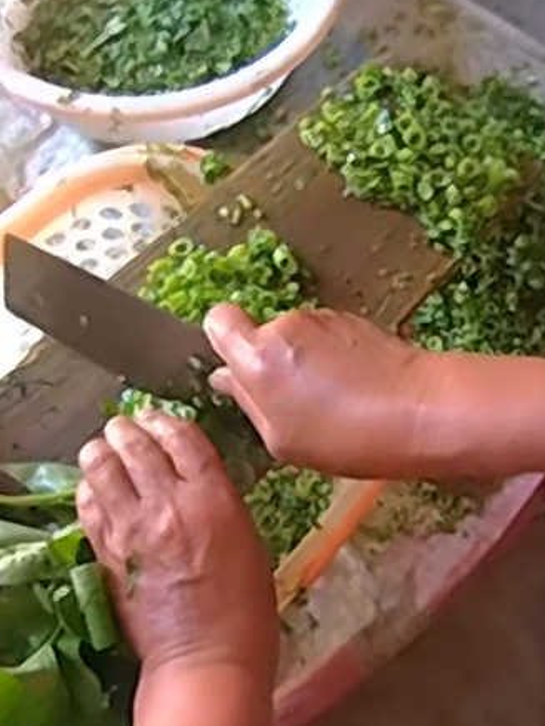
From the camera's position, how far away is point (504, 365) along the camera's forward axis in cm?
39.7

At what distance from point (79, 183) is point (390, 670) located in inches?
16.49

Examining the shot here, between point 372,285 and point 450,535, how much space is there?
0.274 m

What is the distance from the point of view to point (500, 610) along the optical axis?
0.723m

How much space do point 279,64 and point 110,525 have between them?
45.6cm

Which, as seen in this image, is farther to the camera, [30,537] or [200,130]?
[200,130]

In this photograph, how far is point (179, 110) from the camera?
755 mm

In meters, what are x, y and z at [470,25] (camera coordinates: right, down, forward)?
(0.203, -0.344, 0.942)

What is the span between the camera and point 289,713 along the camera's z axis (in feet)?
2.136

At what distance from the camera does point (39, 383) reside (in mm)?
521

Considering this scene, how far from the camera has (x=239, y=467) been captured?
0.503 meters

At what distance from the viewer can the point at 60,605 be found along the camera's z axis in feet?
1.394

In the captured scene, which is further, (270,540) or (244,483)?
(270,540)

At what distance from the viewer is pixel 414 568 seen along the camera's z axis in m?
0.715

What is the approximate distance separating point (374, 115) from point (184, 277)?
0.160 meters

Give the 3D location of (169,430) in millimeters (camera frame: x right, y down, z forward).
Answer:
(-50, 33, 455)

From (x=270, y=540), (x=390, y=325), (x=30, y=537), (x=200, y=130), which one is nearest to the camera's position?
(x=30, y=537)

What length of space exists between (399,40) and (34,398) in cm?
61.6

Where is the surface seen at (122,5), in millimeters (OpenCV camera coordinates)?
(-142, -341, 895)

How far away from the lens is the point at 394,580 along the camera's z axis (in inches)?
27.26

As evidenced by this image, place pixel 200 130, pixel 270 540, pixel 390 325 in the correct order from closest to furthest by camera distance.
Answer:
pixel 390 325
pixel 270 540
pixel 200 130

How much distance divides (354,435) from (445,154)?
234 millimetres

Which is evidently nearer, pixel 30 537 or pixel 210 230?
pixel 30 537
